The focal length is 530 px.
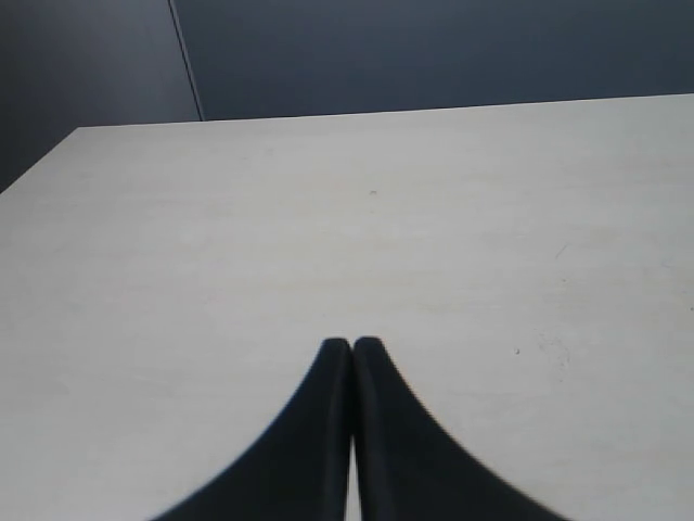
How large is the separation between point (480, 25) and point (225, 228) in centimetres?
58.6

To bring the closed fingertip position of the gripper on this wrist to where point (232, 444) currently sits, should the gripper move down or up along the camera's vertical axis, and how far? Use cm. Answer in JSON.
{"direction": "down", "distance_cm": 8.8}

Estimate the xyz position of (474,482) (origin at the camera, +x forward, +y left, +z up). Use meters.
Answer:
(0.067, -0.016, -0.030)

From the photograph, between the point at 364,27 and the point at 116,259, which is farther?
the point at 364,27

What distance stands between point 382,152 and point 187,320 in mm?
307

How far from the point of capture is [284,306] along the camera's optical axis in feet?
1.331

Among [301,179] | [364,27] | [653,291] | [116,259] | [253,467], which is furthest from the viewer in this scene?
[364,27]

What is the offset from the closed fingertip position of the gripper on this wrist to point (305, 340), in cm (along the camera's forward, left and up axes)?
(25.5, 3.0, -4.1)

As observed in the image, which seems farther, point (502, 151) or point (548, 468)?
point (502, 151)

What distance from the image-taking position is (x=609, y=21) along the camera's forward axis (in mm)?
850

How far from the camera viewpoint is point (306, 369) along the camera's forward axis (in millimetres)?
353

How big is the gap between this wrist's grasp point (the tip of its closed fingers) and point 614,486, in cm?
22.3

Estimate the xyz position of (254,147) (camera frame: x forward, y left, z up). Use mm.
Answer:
(646, 110, 108)

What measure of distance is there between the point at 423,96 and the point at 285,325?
65.2 cm

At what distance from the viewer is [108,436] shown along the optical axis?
320 mm

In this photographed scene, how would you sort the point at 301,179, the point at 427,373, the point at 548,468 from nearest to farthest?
the point at 548,468, the point at 427,373, the point at 301,179

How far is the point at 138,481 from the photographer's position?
0.969ft

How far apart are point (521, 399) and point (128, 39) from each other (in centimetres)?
84.4

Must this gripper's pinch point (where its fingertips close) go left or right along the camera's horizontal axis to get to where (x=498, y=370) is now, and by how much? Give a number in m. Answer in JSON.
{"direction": "right", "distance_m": 0.095}

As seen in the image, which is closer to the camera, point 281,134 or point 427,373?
point 427,373

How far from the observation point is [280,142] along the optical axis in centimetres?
65.2

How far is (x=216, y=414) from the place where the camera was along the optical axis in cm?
32.8

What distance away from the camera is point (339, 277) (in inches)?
16.90

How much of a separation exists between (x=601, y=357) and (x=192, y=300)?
294mm

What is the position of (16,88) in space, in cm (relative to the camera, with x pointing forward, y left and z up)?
(92.4, 56.2, 25.3)

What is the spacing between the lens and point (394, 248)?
0.456 metres

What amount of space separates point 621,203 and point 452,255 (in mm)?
175
